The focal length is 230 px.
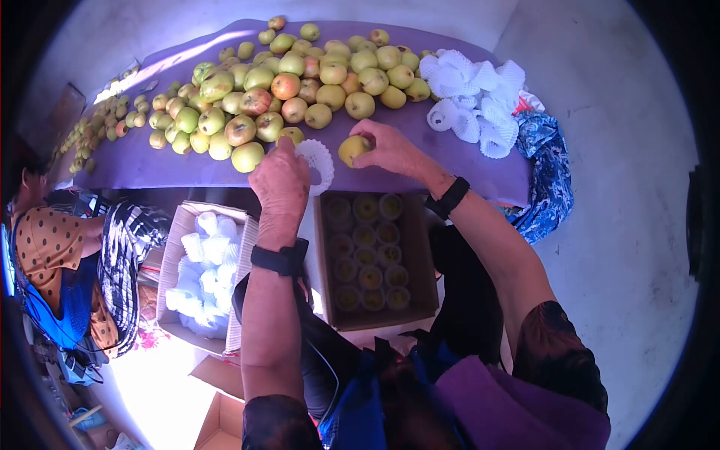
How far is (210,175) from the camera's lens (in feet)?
1.39

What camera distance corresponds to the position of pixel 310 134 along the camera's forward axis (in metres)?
0.47

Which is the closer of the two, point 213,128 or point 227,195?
point 213,128

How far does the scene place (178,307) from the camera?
495 mm

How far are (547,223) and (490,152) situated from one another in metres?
0.25

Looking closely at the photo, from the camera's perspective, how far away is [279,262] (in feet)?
0.88

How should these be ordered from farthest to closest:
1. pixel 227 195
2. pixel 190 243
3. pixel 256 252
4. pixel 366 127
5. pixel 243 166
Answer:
pixel 227 195 → pixel 190 243 → pixel 243 166 → pixel 366 127 → pixel 256 252

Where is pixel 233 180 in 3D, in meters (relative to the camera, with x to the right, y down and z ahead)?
(-0.245, -0.089, 0.423)

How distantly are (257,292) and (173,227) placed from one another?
54.7 centimetres

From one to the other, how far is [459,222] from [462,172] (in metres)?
0.19

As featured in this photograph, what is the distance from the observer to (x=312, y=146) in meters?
0.35

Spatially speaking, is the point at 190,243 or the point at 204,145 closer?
the point at 204,145

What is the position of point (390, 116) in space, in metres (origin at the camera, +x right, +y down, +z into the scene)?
(0.088, -0.250, 0.495)

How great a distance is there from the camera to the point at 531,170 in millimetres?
475

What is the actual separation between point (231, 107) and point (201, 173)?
0.16 m

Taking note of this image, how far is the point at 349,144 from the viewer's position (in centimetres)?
37.5

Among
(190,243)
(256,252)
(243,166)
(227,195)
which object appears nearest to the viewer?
(256,252)

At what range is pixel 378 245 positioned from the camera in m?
0.79

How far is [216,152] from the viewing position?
40.1 centimetres

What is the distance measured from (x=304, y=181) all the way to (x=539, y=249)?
0.74 metres

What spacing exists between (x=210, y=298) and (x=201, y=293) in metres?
0.03

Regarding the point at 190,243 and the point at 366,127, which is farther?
the point at 190,243

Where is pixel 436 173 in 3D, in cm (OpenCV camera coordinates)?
(11.9, -7.0, 30.7)
